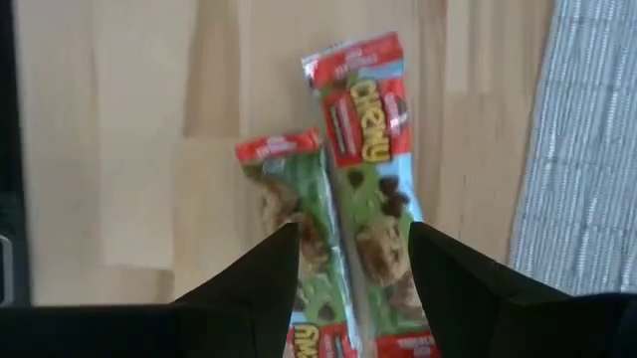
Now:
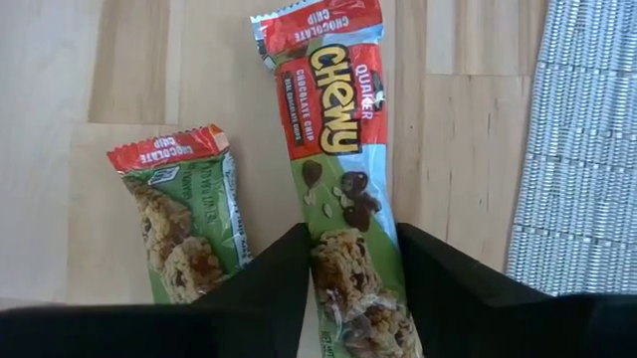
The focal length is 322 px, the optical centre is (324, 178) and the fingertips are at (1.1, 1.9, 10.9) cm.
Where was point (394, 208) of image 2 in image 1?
[420, 200]
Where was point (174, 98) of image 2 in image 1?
[246, 116]
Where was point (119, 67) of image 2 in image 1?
[206, 95]
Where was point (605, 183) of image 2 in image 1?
[594, 179]
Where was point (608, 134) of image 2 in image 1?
[598, 140]
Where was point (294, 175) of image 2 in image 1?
[342, 179]
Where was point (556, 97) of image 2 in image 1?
[554, 110]
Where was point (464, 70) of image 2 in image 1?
[477, 90]
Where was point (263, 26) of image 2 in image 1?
[311, 65]
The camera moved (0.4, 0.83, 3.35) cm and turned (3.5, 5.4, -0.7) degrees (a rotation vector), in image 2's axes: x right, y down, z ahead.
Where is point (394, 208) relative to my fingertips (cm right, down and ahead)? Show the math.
In image 1: (420, 200)
Lens distortion: small
Corrected for the turn = (420, 200) rotated by (-3.5, -5.4, 0.7) degrees = (388, 220)
Shift in y = 220 - 208 = 12 px
Pixels from centre = 220 - 178 = 42 px
Depth = (focal length × move down - pixels from centre × move ahead) / shift = (322 × 0.83 - 42 × 3.35) / 12 = (267.26 - 140.7) / 12 = 126.56 / 12 = 10.5 cm
Right of the camera = (x - centre x) × depth / focal length = (394 - 324) × 10.5 / 322 = 2.3 cm
Down from the camera = (y - centre y) × depth / focal length = (208 - 178) × 10.5 / 322 = 1.0 cm
Offset = (right, down, depth) - fingertips = (2.3, 1.0, 10.5) - (1.1, 1.9, 10.9) = (1.2, -0.9, -0.4) cm
Would the fingertips close on that exact spot? yes
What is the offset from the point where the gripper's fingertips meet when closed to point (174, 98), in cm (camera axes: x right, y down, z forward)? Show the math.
In image 1: (246, 116)
Lens distortion: small
Corrected for the turn = (246, 116) rotated by (-3.5, -5.4, 0.7) degrees = (215, 134)
Shift in x = 215 - 174 = 41 px
Pixels from centre = 215 - 324 = -109 px
Depth = (focal length × move right - pixels from centre × move ahead) / shift = (322 × 0.4 - (-109) × 3.35) / 41 = (128.8 - (-365.15)) / 41 = 493.95 / 41 = 12.0 cm
Right of the camera = (x - centre x) × depth / focal length = (174 - 324) × 12.0 / 322 = -5.6 cm
Down from the camera = (y - centre y) × depth / focal length = (98 - 178) × 12.0 / 322 = -3.0 cm
Offset = (right, down, depth) - fingertips = (-5.6, -3.0, 12.0) - (1.1, 1.9, 10.9) = (-6.7, -4.9, 1.1) cm
Would the fingertips close on that exact spot? no
